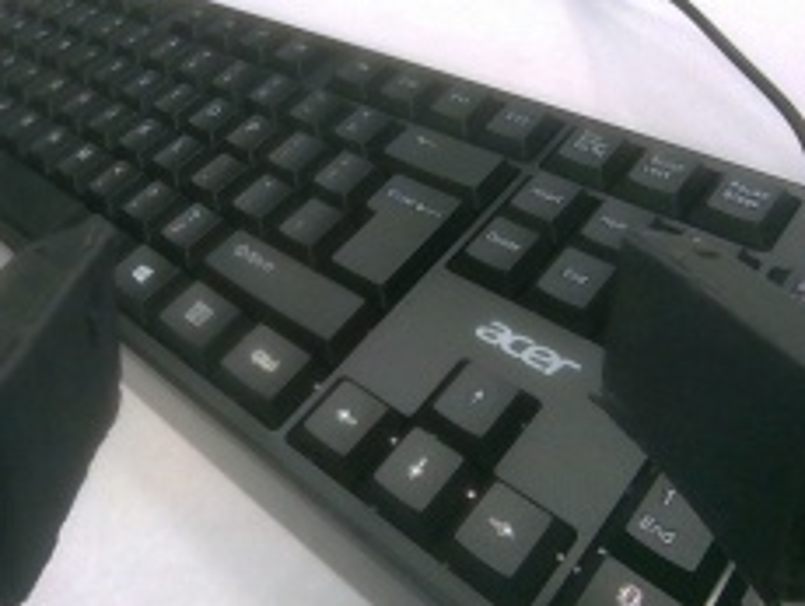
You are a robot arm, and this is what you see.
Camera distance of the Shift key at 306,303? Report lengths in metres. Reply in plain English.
The range from the camera to the Shift key at 306,303 is 0.183 metres.
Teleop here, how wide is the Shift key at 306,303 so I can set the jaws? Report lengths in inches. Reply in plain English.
Edge to edge, the Shift key at 306,303 spans 0.6 inches.
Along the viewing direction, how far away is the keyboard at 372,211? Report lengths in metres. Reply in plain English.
In this image, the depth of the keyboard at 372,211 is roughly 0.200 metres.
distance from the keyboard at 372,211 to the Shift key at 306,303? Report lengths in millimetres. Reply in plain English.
Measured in 3D, the distance from the keyboard at 372,211 to the Shift key at 306,303 is 33 millimetres.
